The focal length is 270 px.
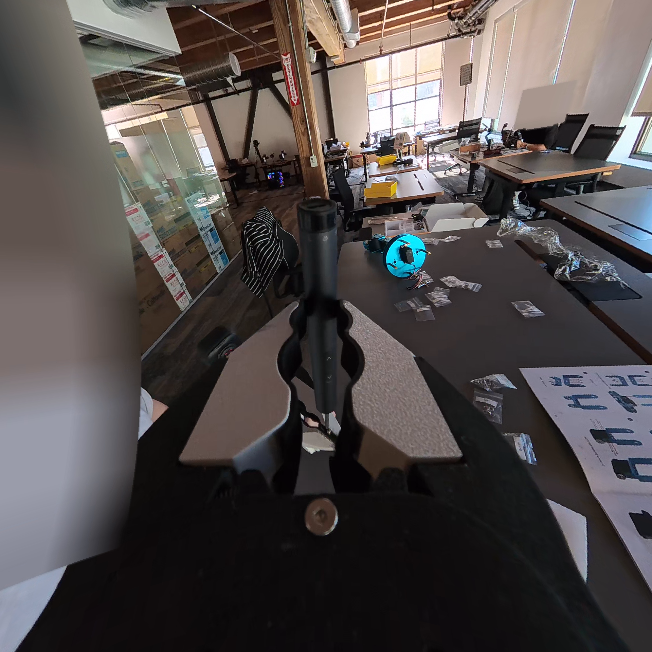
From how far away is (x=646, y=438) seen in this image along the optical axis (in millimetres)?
356

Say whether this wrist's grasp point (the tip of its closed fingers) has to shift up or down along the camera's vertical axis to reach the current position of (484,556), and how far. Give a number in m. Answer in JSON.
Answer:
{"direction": "down", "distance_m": 0.051}

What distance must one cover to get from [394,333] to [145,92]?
3.830 metres

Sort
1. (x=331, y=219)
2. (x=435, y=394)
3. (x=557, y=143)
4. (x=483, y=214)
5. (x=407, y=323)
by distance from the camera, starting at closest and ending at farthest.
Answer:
(x=435, y=394) → (x=331, y=219) → (x=407, y=323) → (x=483, y=214) → (x=557, y=143)

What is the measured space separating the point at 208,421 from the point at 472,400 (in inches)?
19.03

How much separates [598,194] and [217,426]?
3122 mm

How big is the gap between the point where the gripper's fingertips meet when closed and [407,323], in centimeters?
53.1

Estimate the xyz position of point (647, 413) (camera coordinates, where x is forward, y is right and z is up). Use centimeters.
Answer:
(38.4, 45.1, -12.3)

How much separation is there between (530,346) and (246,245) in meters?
1.876

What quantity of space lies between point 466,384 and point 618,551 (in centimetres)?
24.4

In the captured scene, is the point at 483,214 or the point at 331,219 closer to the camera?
the point at 331,219

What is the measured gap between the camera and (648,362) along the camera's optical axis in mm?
470

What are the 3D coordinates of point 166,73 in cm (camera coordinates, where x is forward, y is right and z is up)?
(312.1, -181.9, 288.1)

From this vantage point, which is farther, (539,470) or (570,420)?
(570,420)

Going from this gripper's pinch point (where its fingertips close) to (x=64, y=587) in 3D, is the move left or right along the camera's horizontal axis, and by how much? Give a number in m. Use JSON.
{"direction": "left", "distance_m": 0.042}

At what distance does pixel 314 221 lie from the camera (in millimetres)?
116

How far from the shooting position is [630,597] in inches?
10.24

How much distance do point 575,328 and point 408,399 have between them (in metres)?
0.666

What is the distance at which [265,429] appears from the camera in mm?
70

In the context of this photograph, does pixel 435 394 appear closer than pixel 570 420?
Yes

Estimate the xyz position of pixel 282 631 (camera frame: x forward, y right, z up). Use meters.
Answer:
(0.038, -0.006, -0.043)

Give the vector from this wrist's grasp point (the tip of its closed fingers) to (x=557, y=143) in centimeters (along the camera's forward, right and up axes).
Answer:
(368.9, 325.2, 254.6)

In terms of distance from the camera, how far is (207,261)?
3.674 m

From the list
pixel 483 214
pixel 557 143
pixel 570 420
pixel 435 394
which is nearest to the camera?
pixel 435 394

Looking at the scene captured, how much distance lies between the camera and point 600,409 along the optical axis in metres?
0.402

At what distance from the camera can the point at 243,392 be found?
0.081m

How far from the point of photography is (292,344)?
0.103m
